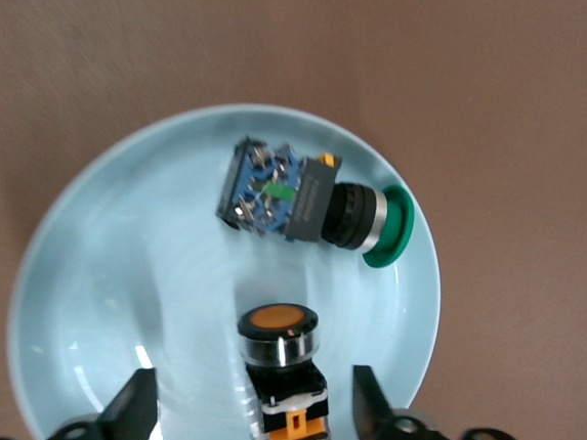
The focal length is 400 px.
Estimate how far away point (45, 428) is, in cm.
14.9
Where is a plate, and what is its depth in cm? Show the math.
Location: (135, 279)
Endpoints: (15, 288), (438, 288)
Size in the image = 438 - 15 = 423 px
True size ≈ 18.0 cm
Depth = focal length * true size / size in the image = 400 * 18.0 / 423 = 17.0 cm
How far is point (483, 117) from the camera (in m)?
0.212
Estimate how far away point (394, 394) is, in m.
0.205
